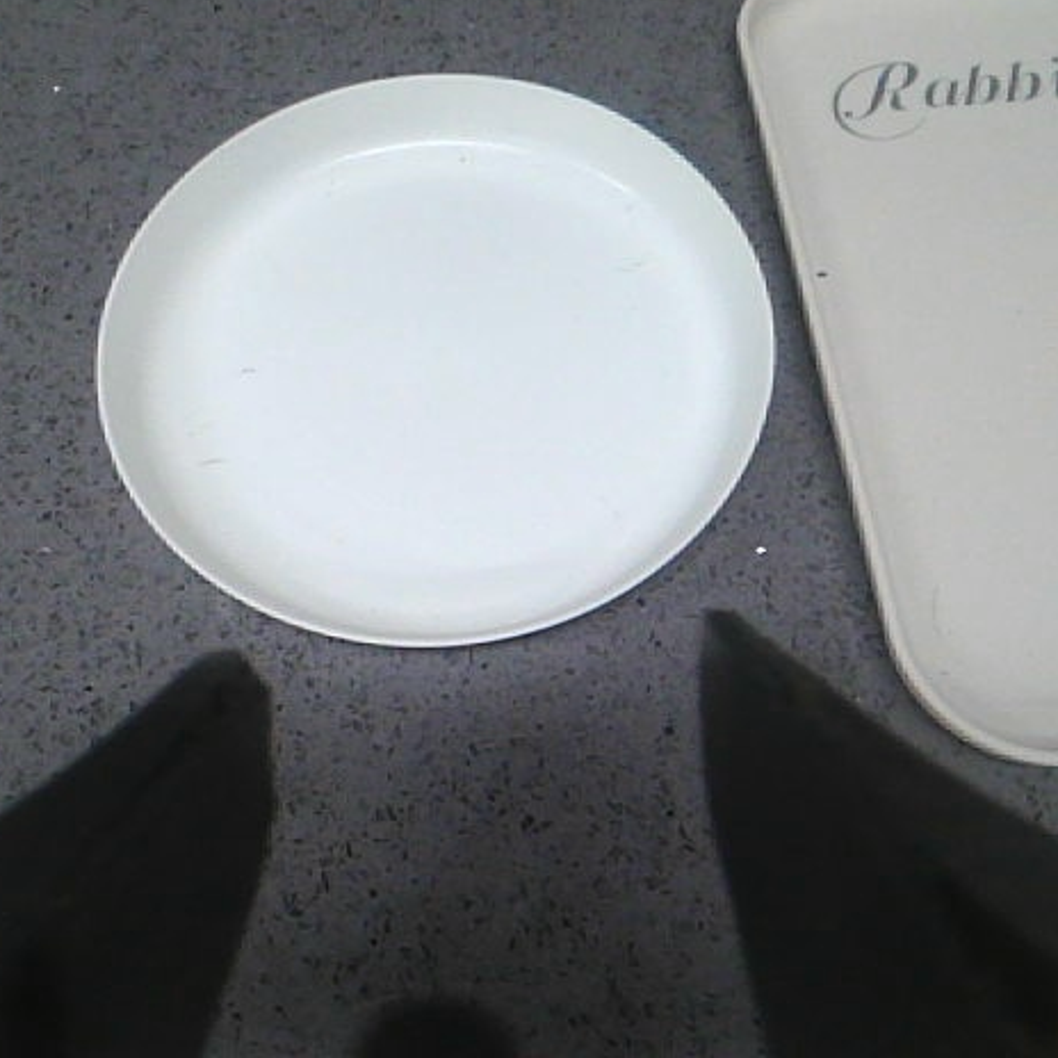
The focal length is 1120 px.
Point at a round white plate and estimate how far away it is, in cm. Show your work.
Pixel: (434, 350)
Edge pixels: (96, 361), (774, 361)
Apparent size = 774 − 96 = 678 px
Real size ≈ 18.5 cm
Distance from the camera = focal length × real size ÷ apparent size = 1120 × 18.5 ÷ 678 = 30.6 cm
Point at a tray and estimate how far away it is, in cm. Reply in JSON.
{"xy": [1024, 375], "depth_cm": 31.5}
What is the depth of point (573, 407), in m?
0.315
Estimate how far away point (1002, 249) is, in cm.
33.5
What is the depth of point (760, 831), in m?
0.103
